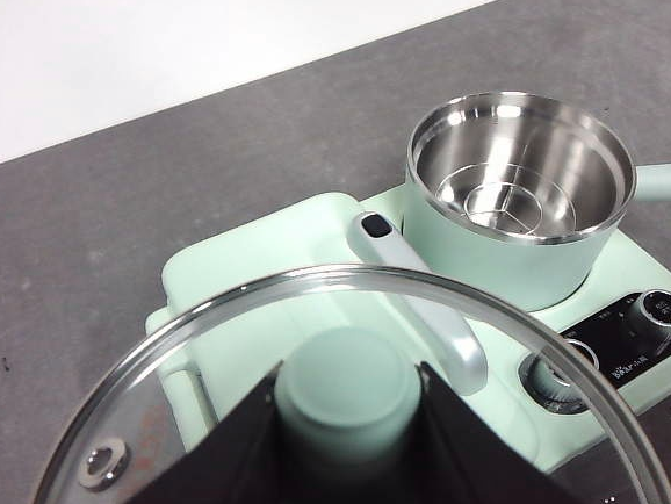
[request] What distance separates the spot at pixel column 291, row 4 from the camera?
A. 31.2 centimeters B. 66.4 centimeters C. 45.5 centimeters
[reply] B
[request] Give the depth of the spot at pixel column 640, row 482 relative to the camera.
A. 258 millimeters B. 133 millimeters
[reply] B
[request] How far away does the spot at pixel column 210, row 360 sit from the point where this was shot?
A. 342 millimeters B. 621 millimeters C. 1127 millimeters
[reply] A
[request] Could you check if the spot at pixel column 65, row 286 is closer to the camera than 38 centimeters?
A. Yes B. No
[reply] B
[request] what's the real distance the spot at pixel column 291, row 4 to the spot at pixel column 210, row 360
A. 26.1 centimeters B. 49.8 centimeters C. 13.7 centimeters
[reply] B
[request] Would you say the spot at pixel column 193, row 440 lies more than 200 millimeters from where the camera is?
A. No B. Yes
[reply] B
